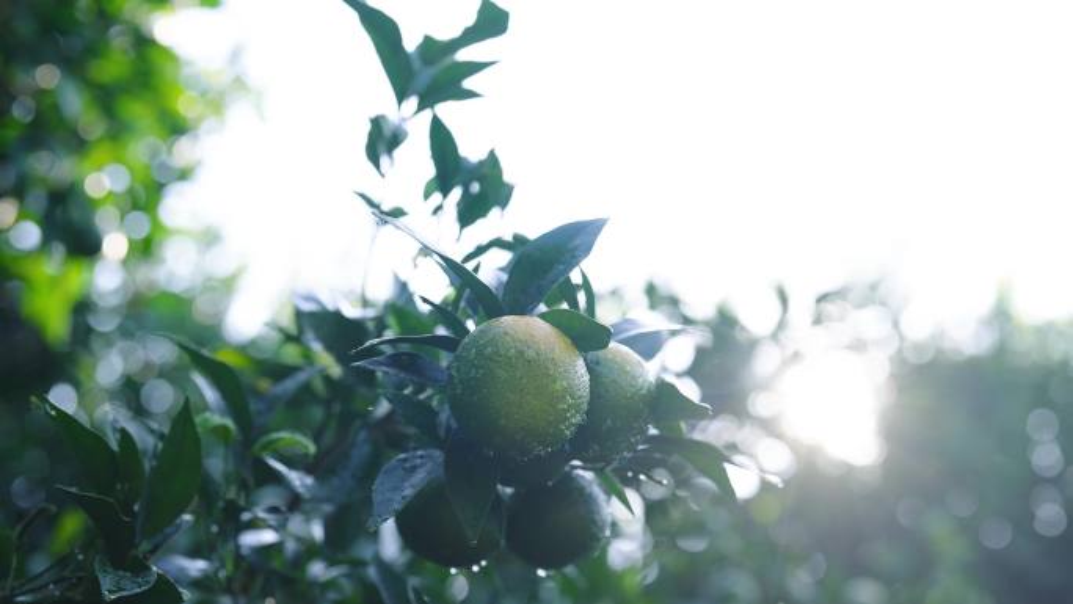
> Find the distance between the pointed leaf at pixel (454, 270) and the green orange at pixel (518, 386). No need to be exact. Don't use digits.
six centimetres
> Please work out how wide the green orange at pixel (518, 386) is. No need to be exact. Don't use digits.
six centimetres
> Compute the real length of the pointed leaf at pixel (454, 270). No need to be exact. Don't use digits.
nine centimetres
